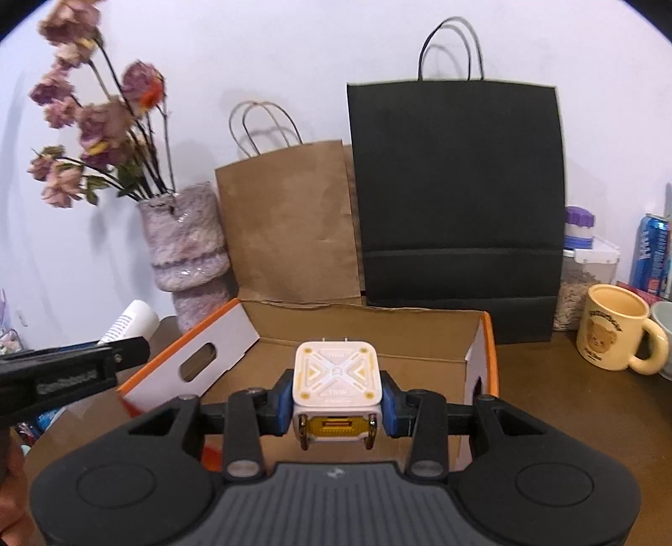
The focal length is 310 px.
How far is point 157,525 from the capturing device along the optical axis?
3.5 centimetres

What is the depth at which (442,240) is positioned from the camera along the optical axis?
0.339 meters

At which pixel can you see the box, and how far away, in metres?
[420, 331], 0.354 metres

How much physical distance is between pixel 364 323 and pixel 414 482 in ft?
1.058

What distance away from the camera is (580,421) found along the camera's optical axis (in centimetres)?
22.4

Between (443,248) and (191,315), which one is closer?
(443,248)

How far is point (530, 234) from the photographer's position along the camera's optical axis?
0.307 meters

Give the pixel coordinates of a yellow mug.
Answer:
[615,328]

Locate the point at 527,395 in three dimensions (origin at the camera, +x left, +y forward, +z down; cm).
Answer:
(-20.1, 27.7, 9.7)

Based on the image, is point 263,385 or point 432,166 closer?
point 432,166

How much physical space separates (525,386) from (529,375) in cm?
2.2

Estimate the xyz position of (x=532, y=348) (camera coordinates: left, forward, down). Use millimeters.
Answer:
(-252, 345, 57)

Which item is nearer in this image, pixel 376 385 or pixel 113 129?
pixel 376 385

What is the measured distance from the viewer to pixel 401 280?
0.368m

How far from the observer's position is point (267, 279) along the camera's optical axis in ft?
1.512

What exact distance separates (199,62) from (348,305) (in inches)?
19.14

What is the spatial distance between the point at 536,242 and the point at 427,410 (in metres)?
0.323

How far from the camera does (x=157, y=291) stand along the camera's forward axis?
60.9cm

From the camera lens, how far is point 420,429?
0.074m
